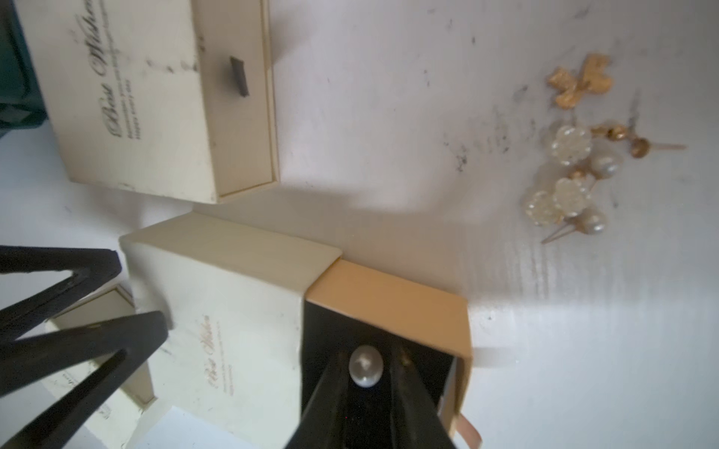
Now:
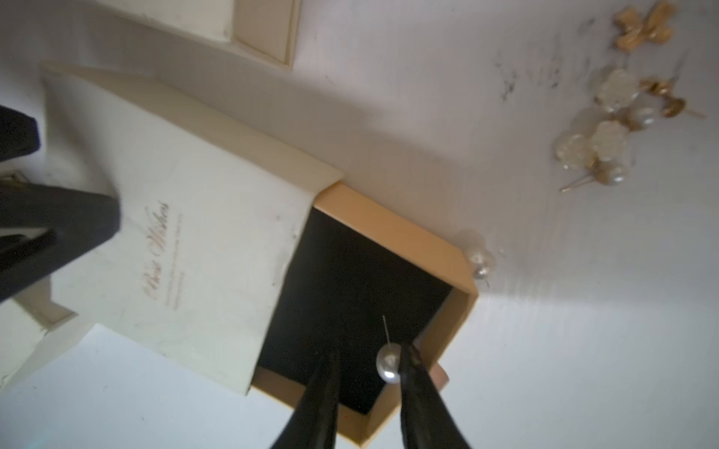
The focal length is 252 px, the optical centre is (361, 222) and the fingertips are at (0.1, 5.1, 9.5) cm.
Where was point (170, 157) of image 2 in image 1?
[200, 282]
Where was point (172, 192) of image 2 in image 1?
[209, 307]
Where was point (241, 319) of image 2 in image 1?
[279, 399]
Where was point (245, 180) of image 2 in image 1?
[249, 291]
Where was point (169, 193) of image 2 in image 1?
[207, 308]
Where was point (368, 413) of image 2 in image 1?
out of view
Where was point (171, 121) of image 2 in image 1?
[195, 258]
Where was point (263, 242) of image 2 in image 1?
[276, 336]
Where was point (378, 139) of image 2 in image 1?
[361, 215]
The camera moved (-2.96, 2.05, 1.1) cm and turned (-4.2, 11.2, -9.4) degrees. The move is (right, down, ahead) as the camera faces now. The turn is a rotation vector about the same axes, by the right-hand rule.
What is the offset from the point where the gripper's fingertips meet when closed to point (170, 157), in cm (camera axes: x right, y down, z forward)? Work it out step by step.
Same point in image 1: (200, 282)
Lens distortion: small, but non-square pixels can throw off triangulation
Estimated depth ≈ 8.0 cm
Right of the camera ≈ -6.1 cm
Down from the camera ≈ -1.9 cm
Offset = (right, down, depth) − fingertips = (-6.1, -1.9, 8.0) − (0.1, 5.1, 9.5) = (-6.2, -7.0, -1.5) cm
If I closed now, would that point be between the fingertips? no
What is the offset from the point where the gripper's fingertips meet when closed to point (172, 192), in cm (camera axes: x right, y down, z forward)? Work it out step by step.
Same point in image 1: (209, 307)
Lens distortion: small, but non-square pixels can throw off triangulation
Estimated depth ≈ 8.5 cm
Right of the camera = (x − centre x) × depth ÷ focal length = (172 − 361) × 8.5 ÷ 252 = -6.4 cm
Down from the camera = (y − centre y) × depth ÷ focal length = (192 − 222) × 8.5 ÷ 252 = -1.0 cm
Offset = (right, down, depth) − fingertips = (-6.4, -1.0, 8.5) − (0.1, 5.1, 9.5) = (-6.5, -6.1, -1.0) cm
If I closed now, would that point be between the fingertips? no
